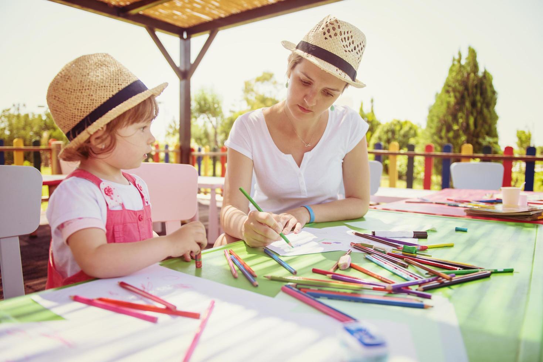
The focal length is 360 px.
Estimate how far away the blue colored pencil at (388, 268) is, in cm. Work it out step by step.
Edge pixels: (368, 254), (415, 280)
True size across the view ≈ 12.3 cm
Apparent size = √((415 − 368)² + (280 − 254)²) = 54 px
Depth = focal length × true size ÷ apparent size = 360 × 12.3 ÷ 54 = 82.0 cm
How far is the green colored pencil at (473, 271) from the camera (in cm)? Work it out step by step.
Edge pixels: (444, 273), (513, 270)
True size across the view ≈ 16.3 cm
Apparent size = √((513 − 444)² + (273 − 270)²) = 69 px
Depth = focal length × true size ÷ apparent size = 360 × 16.3 ÷ 69 = 85.0 cm
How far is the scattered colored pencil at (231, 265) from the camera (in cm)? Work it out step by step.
Edge pixels: (224, 249), (236, 278)
True size across the view ≈ 7.5 cm
Apparent size = √((236 − 224)² + (278 − 249)²) = 31 px
Depth = focal length × true size ÷ apparent size = 360 × 7.5 ÷ 31 = 87.1 cm
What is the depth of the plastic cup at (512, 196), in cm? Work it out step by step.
Edge pixels: (510, 186), (510, 207)
True size across the view ≈ 10.4 cm
Apparent size = 207 − 186 = 21 px
Depth = focal length × true size ÷ apparent size = 360 × 10.4 ÷ 21 = 178.3 cm
